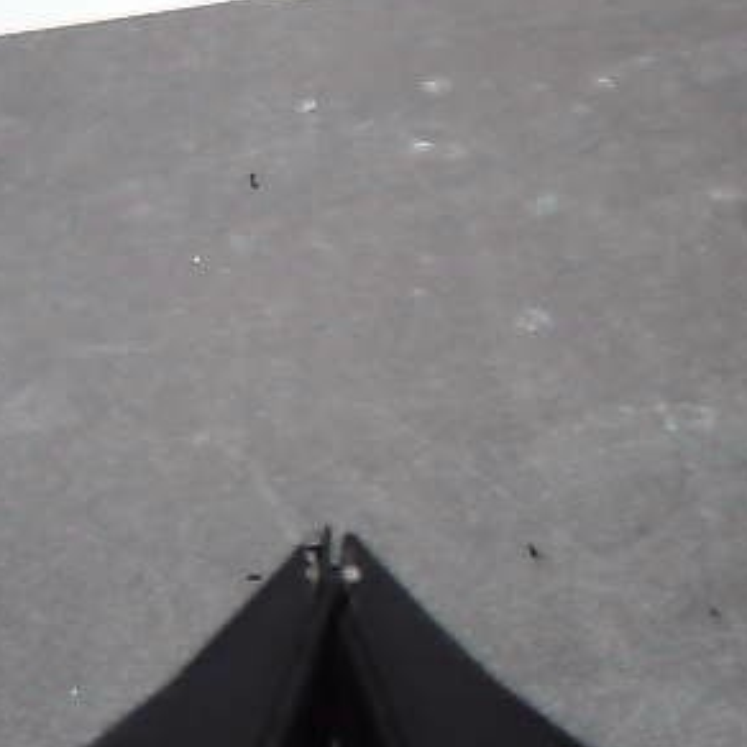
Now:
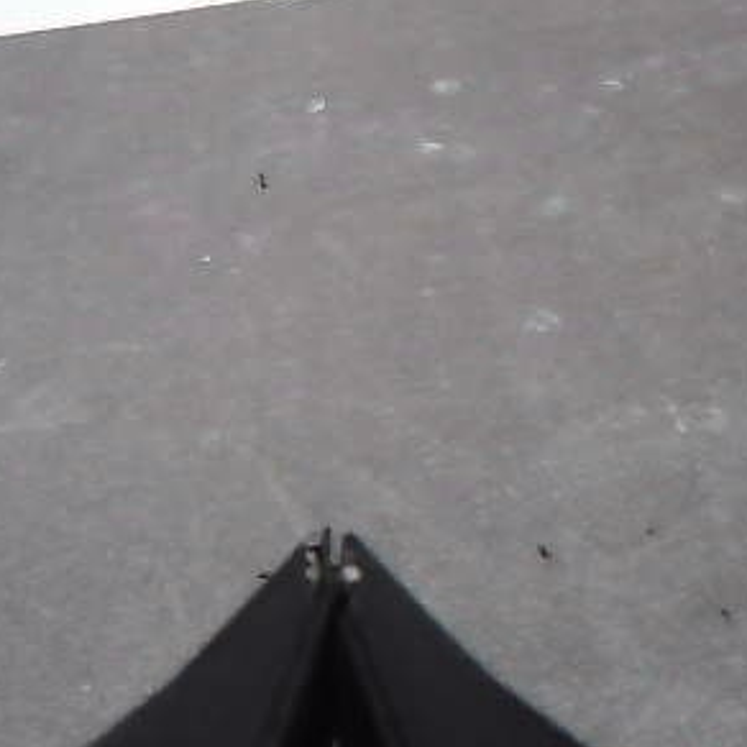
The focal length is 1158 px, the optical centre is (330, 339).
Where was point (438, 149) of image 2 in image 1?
[430, 148]
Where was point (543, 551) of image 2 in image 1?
[533, 550]
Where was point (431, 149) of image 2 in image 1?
[422, 148]
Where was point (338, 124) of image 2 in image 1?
[330, 123]
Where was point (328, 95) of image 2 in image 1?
[319, 95]
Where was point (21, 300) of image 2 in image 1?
[11, 302]
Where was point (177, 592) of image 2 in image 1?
[167, 594]
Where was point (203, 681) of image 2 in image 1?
on the gripper
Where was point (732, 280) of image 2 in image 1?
[723, 278]
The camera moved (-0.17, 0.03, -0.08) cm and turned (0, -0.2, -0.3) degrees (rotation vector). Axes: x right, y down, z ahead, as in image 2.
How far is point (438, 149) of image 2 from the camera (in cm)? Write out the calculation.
In image 1: (430, 148)
Lens distortion: small
Corrected for the turn = (430, 148) rotated by (0, 0.2, 0.3) degrees = (435, 148)
Shift in x = 435 - 438 = -3 px, too small to triangulate
Estimated depth ≈ 51.5 cm
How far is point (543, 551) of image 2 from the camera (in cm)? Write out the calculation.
In image 1: (533, 550)
Lens distortion: small
Corrected for the turn = (533, 550) rotated by (0, 0.2, 0.3) degrees = (536, 551)
Shift in x = 536 - 543 = -7 px, too small to triangulate
Estimated depth ≈ 29.7 cm
